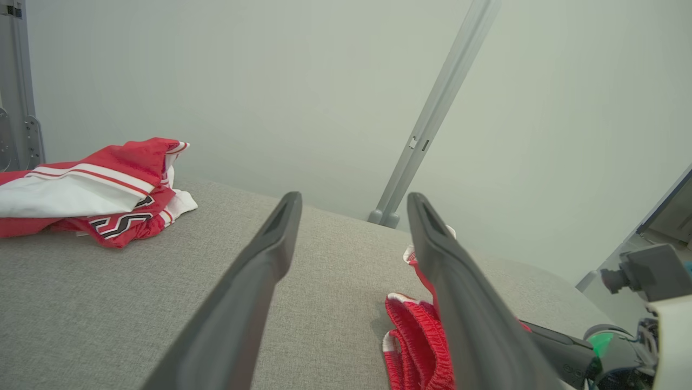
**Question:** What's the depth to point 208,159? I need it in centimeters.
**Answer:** 69.7

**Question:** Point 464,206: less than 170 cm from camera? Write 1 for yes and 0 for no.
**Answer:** 1

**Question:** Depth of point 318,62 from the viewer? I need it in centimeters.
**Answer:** 61.7

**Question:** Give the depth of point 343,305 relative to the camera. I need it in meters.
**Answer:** 0.302

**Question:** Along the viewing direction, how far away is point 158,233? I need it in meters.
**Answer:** 0.296

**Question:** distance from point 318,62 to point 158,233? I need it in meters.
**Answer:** 0.497

